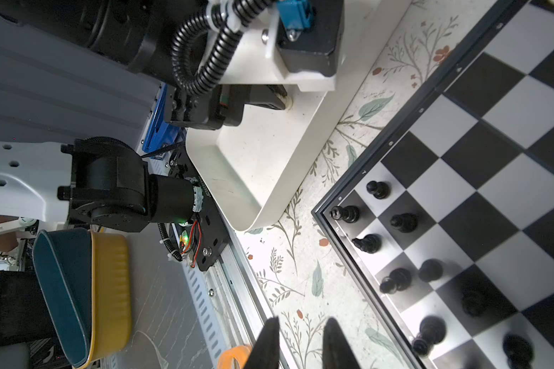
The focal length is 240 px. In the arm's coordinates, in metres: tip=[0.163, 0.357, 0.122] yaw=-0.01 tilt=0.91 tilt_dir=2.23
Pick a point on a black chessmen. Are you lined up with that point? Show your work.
Black chessmen: pixel (433, 326)
Where the gripper would land if lowered vertically: (381, 294)
Error right in the image ≈ 0.032 m
Error up in the image ≈ -0.014 m
Image right, in the arm's axes = (cos(yaw), sin(yaw)) = (cos(-0.01), sin(-0.01)) = (1.000, -0.010)
Image up, in the arm's axes = (-sin(yaw), cos(yaw)) = (0.010, 1.000)
Move = error right * image right + error up * image up = 0.032 * (1.000, -0.010) + (-0.014) * (0.010, 1.000) = (0.032, -0.014) m
Goal = tip + move = (0.163, 0.357) + (0.032, -0.014) = (0.195, 0.343) m
Length of the move = sqrt(0.032^2 + (-0.014)^2) = 0.035 m
Lined up (within 0.02 m)? 0.035 >= 0.02, so no
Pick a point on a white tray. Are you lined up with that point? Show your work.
White tray: pixel (253, 160)
Where the gripper would land if lowered vertically: (381, 294)
Error right in the image ≈ -0.154 m
Error up in the image ≈ 0.128 m
Image right, in the arm's axes = (cos(yaw), sin(yaw)) = (cos(-0.01), sin(-0.01)) = (1.000, -0.010)
Image up, in the arm's axes = (-sin(yaw), cos(yaw)) = (0.010, 1.000)
Move = error right * image right + error up * image up = -0.154 * (1.000, -0.010) + 0.128 * (0.010, 1.000) = (-0.153, 0.130) m
Goal = tip + move = (0.163, 0.357) + (-0.153, 0.130) = (0.010, 0.487) m
Length of the move = sqrt((-0.153)^2 + 0.130^2) = 0.201 m
Lined up (within 0.02 m)? 0.201 >= 0.02, so no
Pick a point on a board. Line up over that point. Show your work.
Board: pixel (513, 155)
Where the gripper would land if lowered vertically: (381, 294)
Error right in the image ≈ 0.080 m
Error up in the image ≈ 0.075 m
Image right, in the arm's axes = (cos(yaw), sin(yaw)) = (cos(-0.01), sin(-0.01)) = (1.000, -0.010)
Image up, in the arm's axes = (-sin(yaw), cos(yaw)) = (0.010, 1.000)
Move = error right * image right + error up * image up = 0.080 * (1.000, -0.010) + 0.075 * (0.010, 1.000) = (0.081, 0.074) m
Goal = tip + move = (0.163, 0.357) + (0.081, 0.074) = (0.244, 0.431) m
Length of the move = sqrt(0.081^2 + 0.074^2) = 0.110 m
Lined up before the move (within 0.02 m)? 0.110 >= 0.02, so no
